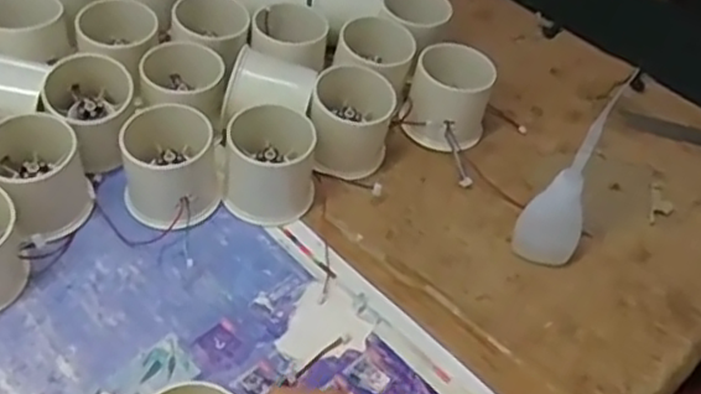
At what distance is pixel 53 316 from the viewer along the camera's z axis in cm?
38.7

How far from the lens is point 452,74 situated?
49.1 cm

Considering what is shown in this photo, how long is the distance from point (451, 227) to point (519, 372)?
98 mm

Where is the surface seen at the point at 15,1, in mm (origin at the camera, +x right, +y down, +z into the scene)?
(-211, -123, 459)

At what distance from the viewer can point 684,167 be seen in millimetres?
522

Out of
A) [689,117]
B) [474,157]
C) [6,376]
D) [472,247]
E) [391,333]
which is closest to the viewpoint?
[6,376]

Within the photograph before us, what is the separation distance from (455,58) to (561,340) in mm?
189

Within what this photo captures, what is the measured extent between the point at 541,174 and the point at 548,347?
130 millimetres

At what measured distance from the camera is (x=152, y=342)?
0.385 meters

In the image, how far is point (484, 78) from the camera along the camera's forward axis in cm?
48.1

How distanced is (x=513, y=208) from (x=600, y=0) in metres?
0.326

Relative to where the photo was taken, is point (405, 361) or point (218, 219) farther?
point (218, 219)

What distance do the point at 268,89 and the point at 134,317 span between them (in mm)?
155

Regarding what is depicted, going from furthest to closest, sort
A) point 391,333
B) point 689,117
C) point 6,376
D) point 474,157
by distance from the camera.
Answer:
point 689,117 > point 474,157 > point 391,333 > point 6,376

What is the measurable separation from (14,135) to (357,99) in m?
0.207

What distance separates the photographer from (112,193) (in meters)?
0.440

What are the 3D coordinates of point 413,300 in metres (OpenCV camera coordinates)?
(0.034, 0.057, 0.421)

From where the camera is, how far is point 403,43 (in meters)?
0.507

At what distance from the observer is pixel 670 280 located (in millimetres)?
449

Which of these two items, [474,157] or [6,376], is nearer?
[6,376]

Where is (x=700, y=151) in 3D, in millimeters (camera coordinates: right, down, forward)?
(243, -32, 535)

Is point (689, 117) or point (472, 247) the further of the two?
point (689, 117)

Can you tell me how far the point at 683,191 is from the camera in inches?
19.75
